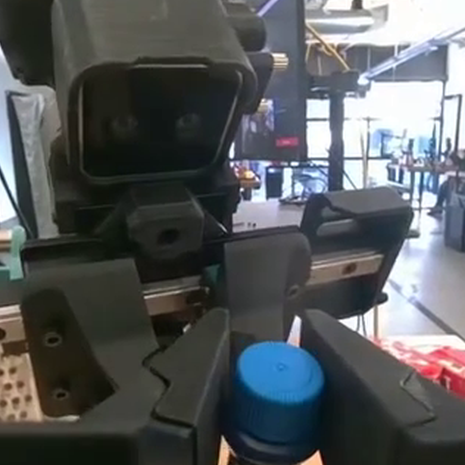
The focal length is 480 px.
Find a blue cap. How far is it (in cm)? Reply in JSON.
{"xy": [280, 375], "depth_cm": 8.5}
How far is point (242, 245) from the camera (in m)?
0.14
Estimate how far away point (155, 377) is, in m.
0.07
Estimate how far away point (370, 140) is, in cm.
494.4
